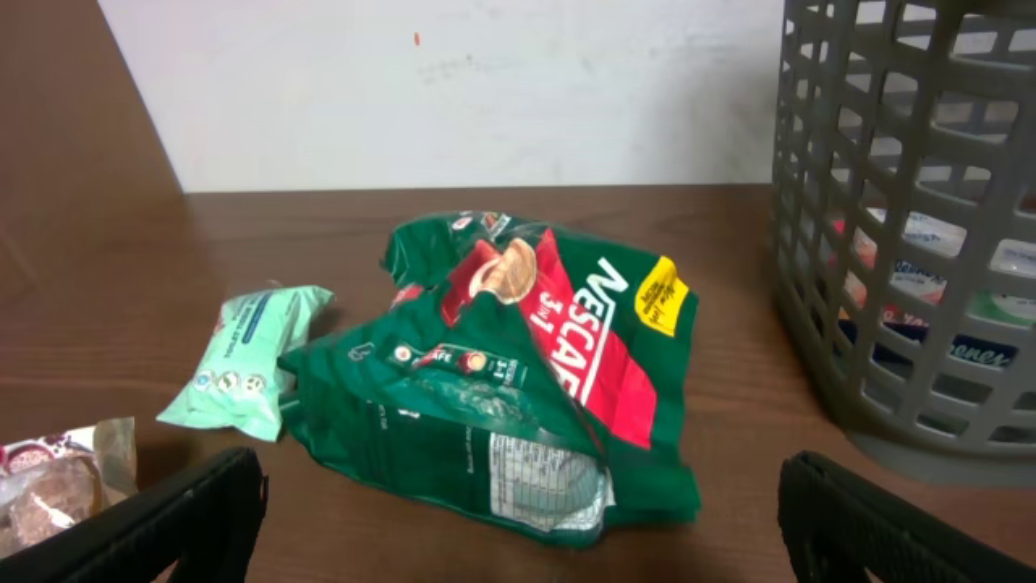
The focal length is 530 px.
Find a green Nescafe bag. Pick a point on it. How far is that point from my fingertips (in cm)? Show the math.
Where the fingertips would meet: at (516, 478), depth ≈ 9.5 cm
Green Nescafe bag: at (491, 404), depth ≈ 23.3 cm
Forward = object depth - fingertip depth = 23.3 - 9.5 = 13.8 cm
Right of the fingertips ≈ -1.3 cm
Down from the fingertips ≈ 1.6 cm
Distance = sqrt(forward^2 + right^2 + down^2) = sqrt(13.8^2 + (-1.3)^2 + 1.6^2) = 14.0 cm
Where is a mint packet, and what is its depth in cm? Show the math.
Location: (235, 387)
Edge pixels: (217, 428), (272, 289)
Apparent size = sqrt((272 - 217)^2 + (428 - 289)^2) = 149 px
Physical size ≈ 10.0 cm
Distance = focal length * physical size / apparent size = 530 * 10.0 / 149 = 35.6 cm
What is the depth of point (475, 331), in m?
0.256
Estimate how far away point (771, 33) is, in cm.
50.6
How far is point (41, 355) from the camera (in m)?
0.419
